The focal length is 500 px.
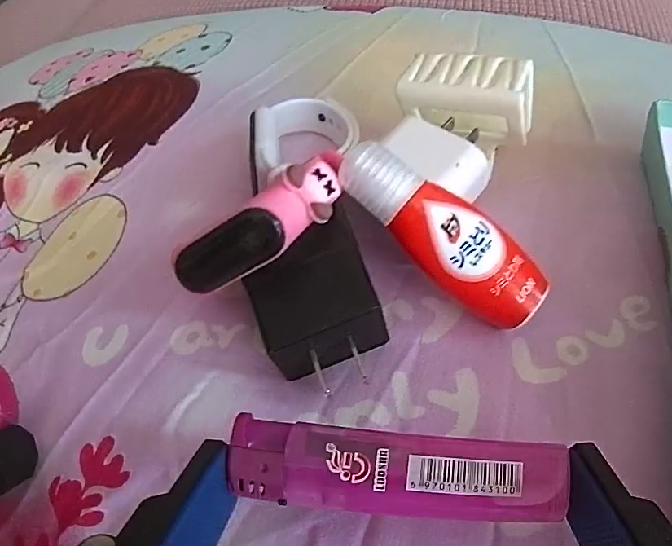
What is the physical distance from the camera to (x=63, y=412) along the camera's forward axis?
0.547ft

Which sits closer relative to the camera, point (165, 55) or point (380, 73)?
point (380, 73)

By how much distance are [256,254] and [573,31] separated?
27.2 centimetres

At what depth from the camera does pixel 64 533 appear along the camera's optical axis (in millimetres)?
136

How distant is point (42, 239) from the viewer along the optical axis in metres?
0.236

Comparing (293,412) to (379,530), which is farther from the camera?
(293,412)

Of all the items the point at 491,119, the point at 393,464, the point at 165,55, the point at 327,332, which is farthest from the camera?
the point at 165,55

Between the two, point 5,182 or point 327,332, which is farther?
point 5,182

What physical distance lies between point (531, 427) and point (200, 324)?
4.76 inches

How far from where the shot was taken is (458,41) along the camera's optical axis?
278 millimetres

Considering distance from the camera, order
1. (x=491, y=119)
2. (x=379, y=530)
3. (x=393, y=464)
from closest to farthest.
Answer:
(x=393, y=464), (x=379, y=530), (x=491, y=119)

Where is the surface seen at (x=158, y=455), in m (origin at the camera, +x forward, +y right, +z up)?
(0.151, -0.060, -0.058)

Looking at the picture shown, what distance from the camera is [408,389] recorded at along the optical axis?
15.2cm

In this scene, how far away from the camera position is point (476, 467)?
10.0 centimetres

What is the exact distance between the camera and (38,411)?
168mm

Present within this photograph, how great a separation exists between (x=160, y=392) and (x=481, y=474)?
0.377ft

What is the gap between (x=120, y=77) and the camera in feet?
1.074

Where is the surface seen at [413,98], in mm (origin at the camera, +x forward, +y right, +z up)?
(186, 29, 68)

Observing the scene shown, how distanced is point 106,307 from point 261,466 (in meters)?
0.125

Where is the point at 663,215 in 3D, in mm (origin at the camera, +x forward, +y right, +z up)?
(155, 119, 23)

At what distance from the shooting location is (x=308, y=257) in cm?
15.9

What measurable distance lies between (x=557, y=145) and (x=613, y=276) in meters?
0.075

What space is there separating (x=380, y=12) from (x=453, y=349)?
273 mm
